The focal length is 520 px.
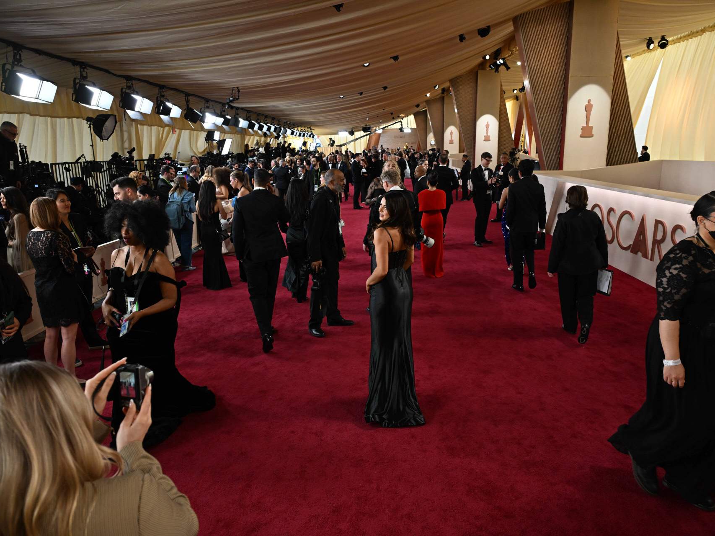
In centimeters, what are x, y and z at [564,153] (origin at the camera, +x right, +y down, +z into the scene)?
(472, -261, 1176)

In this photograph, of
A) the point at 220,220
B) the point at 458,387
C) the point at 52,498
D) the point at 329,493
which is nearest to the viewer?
the point at 52,498

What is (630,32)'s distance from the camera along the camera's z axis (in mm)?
16014

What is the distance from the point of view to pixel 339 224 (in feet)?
17.6

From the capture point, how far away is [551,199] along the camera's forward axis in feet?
35.9

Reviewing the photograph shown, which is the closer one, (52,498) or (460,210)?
(52,498)

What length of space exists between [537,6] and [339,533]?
38.0 feet

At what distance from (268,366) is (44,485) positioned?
12.0 feet

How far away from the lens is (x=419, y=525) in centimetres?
261

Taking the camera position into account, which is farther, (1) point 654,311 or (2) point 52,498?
(1) point 654,311

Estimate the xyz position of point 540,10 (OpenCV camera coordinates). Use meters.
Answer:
(3.98, -5.59, 11.22)

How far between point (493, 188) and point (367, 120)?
101ft

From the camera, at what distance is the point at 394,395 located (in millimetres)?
3555

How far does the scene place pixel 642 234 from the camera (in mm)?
7228

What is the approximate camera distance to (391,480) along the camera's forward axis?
2983mm

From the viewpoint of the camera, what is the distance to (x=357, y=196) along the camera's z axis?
53.0 ft

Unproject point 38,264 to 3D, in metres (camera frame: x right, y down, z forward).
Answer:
(-2.34, -0.03, 3.83)

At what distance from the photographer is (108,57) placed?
8.31m

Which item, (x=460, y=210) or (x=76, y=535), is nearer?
(x=76, y=535)

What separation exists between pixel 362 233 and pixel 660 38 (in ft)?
46.2

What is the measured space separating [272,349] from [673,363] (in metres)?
3.45

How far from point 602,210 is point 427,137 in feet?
101

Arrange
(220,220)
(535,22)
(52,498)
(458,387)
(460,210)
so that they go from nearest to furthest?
1. (52,498)
2. (458,387)
3. (220,220)
4. (535,22)
5. (460,210)
